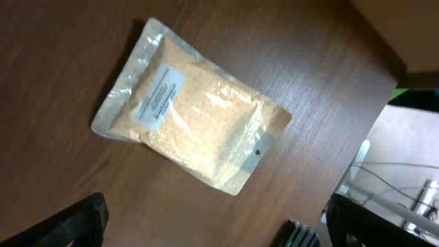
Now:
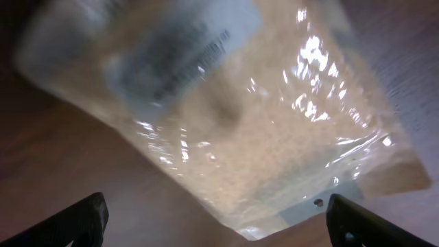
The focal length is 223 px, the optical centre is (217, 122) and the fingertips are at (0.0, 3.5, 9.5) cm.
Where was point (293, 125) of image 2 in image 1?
[218, 113]
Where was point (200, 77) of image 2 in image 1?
[170, 103]
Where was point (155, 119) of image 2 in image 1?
[158, 129]
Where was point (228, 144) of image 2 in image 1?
[194, 131]
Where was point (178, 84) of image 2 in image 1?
[163, 109]
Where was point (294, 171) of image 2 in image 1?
[232, 136]
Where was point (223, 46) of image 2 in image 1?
[175, 89]
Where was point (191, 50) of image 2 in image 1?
[164, 95]
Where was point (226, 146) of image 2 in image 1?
[194, 132]
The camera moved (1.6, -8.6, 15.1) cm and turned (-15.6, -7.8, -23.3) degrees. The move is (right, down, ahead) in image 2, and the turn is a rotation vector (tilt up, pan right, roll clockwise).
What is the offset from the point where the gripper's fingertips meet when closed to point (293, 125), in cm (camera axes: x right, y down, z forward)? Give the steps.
Same point in image 1: (218, 113)
Lens distortion: small
With the camera's turn undone = (218, 113) rotated by (15.6, 7.8, 23.3) degrees = (265, 59)
Parallax in y = 59 - 125 = -66 px
Pixels from centre = 59 - 122 = -63 px
Depth = (focal length × move down - pixels from centre × move ahead) / parallax = (223 × (-8.6) - (-63) × 15.1) / (-66) = (-1917.8 - (-951.3)) / (-66) = -966.5 / (-66) = 14.6 cm
Right of the camera = (x - centre x) × depth / focal length = (293 - 217) × 14.6 / 223 = 5.0 cm
Down from the camera = (y - centre y) × depth / focal length = (125 - 122) × 14.6 / 223 = 0.2 cm
From the fingertips = (right, down, depth) - fingertips = (5.0, 0.2, 14.6) - (0.0, 3.5, 9.5) = (5.0, -3.3, 5.1) cm
Would closing now pinch that exact spot? no
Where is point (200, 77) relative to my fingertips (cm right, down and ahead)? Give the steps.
Same point in image 1: (170, 103)
Lens distortion: small
With the camera's turn undone = (170, 103) rotated by (15.6, 7.8, 23.3) degrees = (223, 29)
Parallax in y = 29 - 77 = -48 px
Pixels from centre = 29 - 122 = -93 px
Depth = (focal length × move down - pixels from centre × move ahead) / parallax = (223 × (-8.6) - (-93) × 15.1) / (-48) = (-1917.8 - (-1404.3)) / (-48) = -513.5 / (-48) = 10.7 cm
Right of the camera = (x - centre x) × depth / focal length = (200 - 217) × 10.7 / 223 = -0.8 cm
Down from the camera = (y - centre y) × depth / focal length = (77 - 122) × 10.7 / 223 = -2.2 cm
From the fingertips = (right, down, depth) - fingertips = (-0.8, -2.2, 10.7) - (0.0, 3.5, 9.5) = (-0.8, -5.7, 1.2) cm
Would closing now pinch that exact spot? no
